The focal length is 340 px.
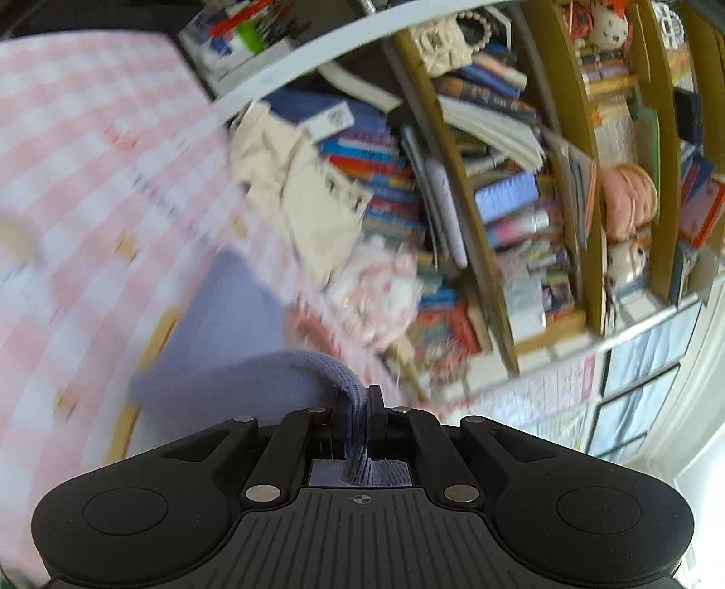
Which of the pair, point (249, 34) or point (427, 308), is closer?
point (249, 34)

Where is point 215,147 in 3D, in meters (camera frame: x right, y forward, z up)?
(-0.213, 0.411, 0.238)

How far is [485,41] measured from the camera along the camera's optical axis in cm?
40.7

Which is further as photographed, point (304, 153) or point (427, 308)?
point (427, 308)

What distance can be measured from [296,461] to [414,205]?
25.68 inches

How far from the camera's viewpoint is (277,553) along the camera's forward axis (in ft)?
0.143

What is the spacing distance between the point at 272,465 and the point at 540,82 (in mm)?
744

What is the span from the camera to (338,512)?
0.180 feet

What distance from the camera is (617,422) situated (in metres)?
1.673

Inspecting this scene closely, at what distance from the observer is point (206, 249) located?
334mm

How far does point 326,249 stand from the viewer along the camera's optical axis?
581 millimetres

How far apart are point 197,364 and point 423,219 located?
55.3cm

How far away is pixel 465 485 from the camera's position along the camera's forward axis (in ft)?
0.203

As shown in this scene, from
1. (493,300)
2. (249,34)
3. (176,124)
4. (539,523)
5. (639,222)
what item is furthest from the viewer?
(493,300)

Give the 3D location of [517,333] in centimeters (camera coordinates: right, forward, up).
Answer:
(38.9, 79.8, -5.0)

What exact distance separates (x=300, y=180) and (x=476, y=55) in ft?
1.272

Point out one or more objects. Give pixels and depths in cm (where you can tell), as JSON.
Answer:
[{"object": "crowded bookshelf", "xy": [498, 203], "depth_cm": 63.5}, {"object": "cream garment", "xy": [307, 195], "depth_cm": 53.2}, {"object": "pink checked tablecloth", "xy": [82, 190]}, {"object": "pink-white plush toy", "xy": [375, 294], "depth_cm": 61.8}]

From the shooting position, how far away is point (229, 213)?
40.0 cm
